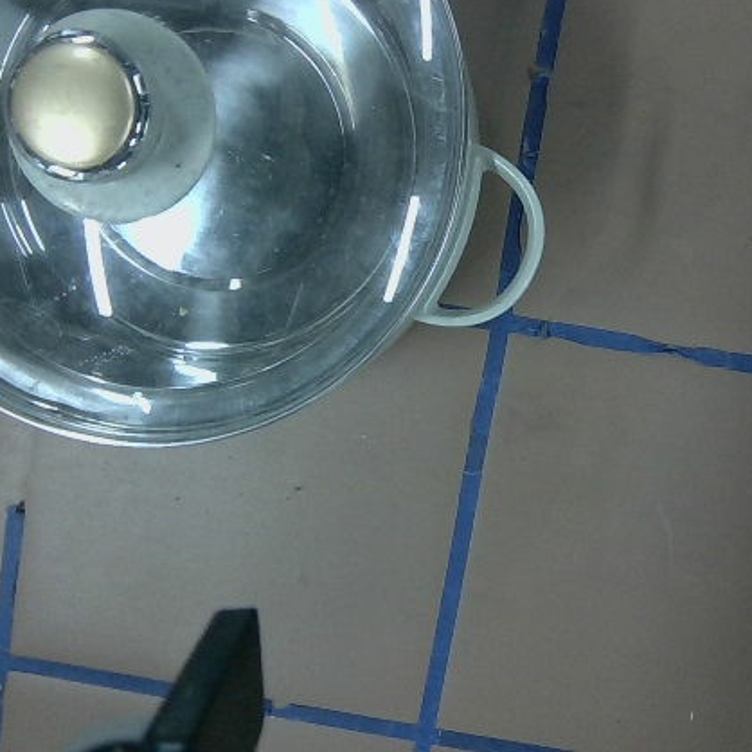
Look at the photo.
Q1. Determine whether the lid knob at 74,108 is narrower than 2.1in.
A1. Yes

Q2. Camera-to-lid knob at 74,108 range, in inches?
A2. 9.7in

